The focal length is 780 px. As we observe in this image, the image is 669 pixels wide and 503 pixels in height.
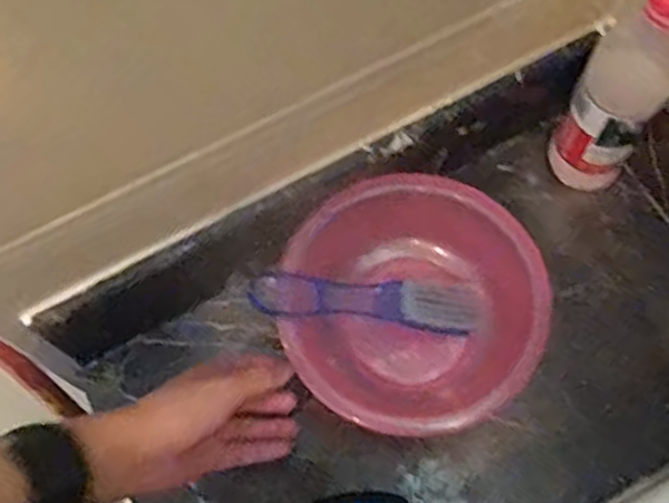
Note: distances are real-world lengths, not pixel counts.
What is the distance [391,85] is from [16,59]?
26.7cm

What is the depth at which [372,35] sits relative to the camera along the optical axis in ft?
1.584

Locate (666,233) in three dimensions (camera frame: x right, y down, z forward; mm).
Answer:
(284, -15, 657)

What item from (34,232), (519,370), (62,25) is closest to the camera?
(62,25)

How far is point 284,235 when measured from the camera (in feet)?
1.971

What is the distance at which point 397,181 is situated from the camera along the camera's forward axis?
0.607 meters

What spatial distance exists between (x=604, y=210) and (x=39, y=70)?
482 millimetres

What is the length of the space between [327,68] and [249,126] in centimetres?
6.3

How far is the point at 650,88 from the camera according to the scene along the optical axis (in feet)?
1.838

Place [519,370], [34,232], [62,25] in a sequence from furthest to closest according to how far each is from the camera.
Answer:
[519,370]
[34,232]
[62,25]

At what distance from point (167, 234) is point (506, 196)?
29.9 cm

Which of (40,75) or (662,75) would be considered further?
(662,75)

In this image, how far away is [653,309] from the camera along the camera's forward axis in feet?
2.136

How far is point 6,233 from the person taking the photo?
471 mm

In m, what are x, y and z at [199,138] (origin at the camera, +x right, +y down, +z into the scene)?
(-0.085, -0.071, 0.488)

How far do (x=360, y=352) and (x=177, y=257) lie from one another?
160 millimetres

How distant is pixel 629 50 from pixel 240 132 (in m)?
0.289

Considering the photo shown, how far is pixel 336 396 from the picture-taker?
561 mm

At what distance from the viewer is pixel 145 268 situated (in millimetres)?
574

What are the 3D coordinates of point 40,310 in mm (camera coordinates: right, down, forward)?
(-207, 41, 554)

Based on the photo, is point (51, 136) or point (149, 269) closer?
point (51, 136)

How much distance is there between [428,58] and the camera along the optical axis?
540 millimetres

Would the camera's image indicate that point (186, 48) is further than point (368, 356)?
No
